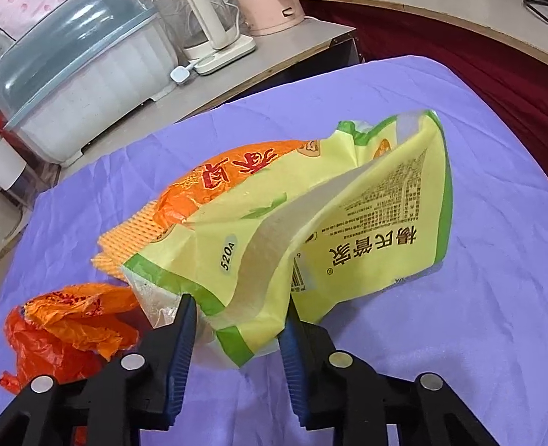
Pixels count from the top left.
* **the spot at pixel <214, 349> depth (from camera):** 10.8 cm.
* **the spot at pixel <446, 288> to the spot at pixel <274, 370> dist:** 12.0 cm.
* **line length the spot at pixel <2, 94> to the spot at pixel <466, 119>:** 78.3 cm.
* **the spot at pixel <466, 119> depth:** 24.8 cm.
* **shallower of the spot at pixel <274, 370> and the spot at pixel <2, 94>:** The spot at pixel <274, 370>.
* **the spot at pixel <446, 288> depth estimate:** 17.2 cm.
